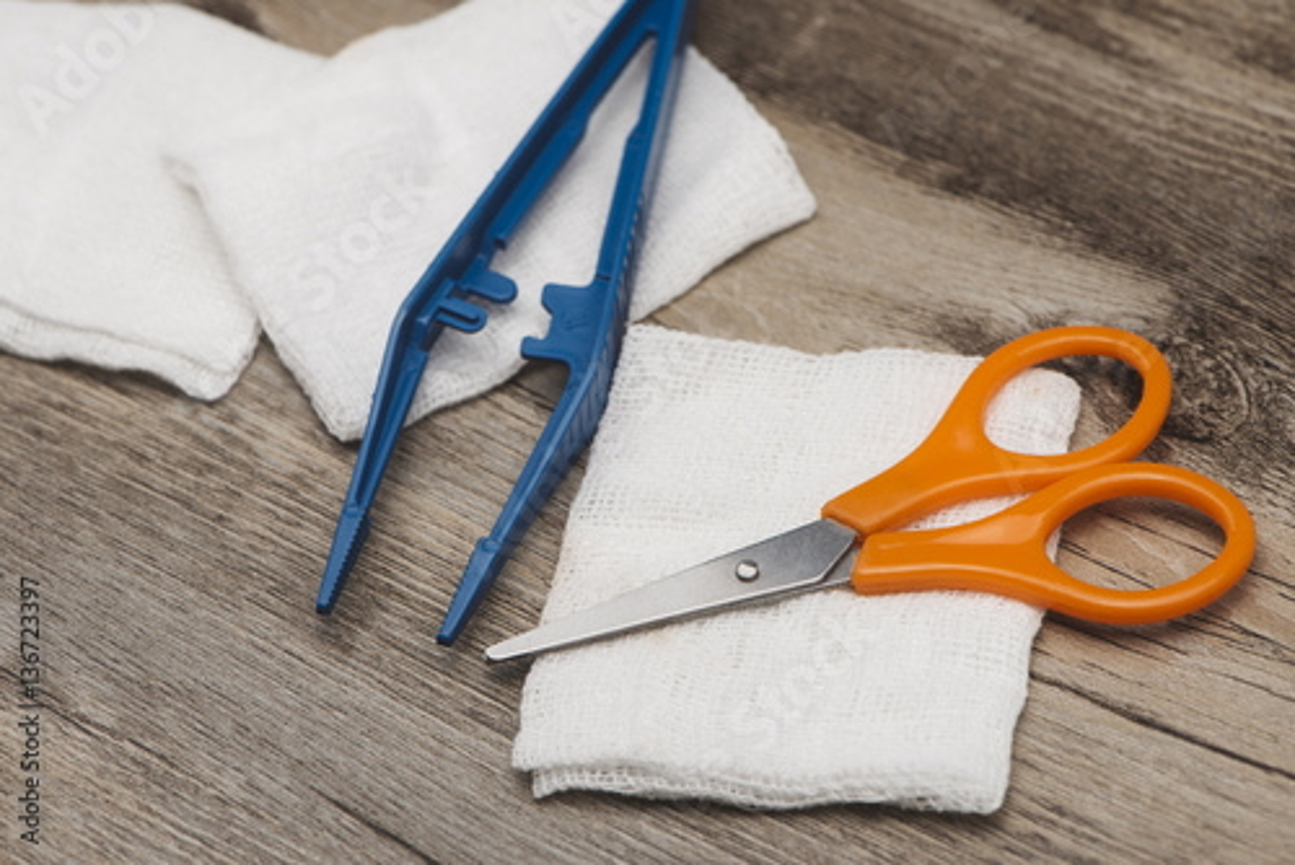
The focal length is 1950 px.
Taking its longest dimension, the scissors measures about 10.4 centimetres.
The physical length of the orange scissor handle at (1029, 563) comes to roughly 5.5 centimetres.
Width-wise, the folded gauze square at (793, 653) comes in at 6.6 centimetres.
